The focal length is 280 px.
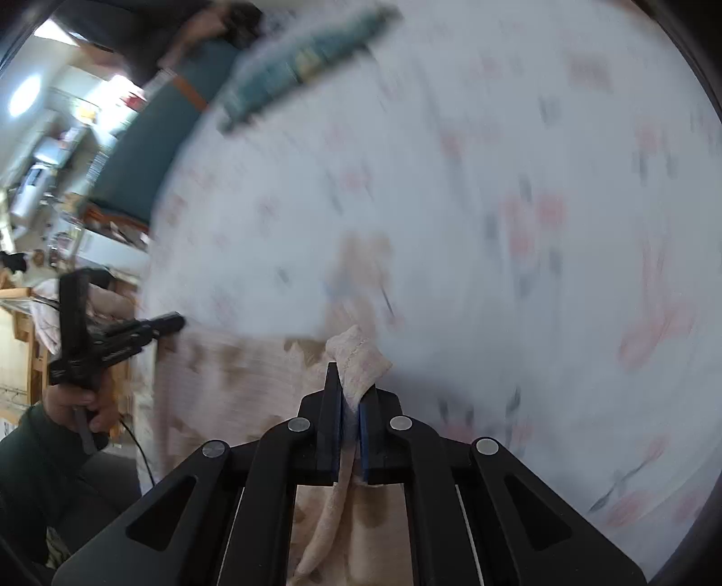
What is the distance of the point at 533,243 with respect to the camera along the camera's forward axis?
110mm

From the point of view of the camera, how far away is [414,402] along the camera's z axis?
127 millimetres

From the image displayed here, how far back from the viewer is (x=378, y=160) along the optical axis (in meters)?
0.184

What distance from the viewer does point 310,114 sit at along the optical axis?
259mm

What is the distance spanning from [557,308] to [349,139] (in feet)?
0.664

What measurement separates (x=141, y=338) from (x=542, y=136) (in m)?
0.351

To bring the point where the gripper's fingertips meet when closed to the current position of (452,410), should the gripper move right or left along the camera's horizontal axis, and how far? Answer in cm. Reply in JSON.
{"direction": "right", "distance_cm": 4.6}

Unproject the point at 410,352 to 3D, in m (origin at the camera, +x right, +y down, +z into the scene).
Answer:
(0.030, 0.027, 0.137)

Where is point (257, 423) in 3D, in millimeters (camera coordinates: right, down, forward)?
(-61, 82, 163)

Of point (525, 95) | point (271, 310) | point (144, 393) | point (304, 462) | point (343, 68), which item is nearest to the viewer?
point (304, 462)

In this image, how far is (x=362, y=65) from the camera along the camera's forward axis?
23.1 centimetres

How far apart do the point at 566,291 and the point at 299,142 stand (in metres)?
0.272

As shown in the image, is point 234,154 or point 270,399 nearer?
point 270,399

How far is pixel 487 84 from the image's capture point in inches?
5.45

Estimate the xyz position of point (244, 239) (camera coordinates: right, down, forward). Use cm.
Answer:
(-10.6, -6.0, 26.1)

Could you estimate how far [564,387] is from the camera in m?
0.088

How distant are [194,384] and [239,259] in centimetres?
12.6

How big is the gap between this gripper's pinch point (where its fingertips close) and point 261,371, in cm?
7.1

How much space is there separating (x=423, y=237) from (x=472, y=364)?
7.4 cm

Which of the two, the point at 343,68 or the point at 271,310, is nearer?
the point at 271,310

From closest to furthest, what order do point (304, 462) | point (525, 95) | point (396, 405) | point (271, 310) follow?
1. point (304, 462)
2. point (396, 405)
3. point (525, 95)
4. point (271, 310)

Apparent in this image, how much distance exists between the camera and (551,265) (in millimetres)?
103

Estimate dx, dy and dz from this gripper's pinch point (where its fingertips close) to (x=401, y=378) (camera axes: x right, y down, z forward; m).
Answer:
(0.025, 0.004, 0.006)

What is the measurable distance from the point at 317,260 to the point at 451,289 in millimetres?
100

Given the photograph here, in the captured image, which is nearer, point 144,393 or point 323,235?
point 323,235

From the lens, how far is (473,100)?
0.472 feet

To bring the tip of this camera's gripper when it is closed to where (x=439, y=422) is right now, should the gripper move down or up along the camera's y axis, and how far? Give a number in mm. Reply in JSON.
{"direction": "down", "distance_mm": 22}
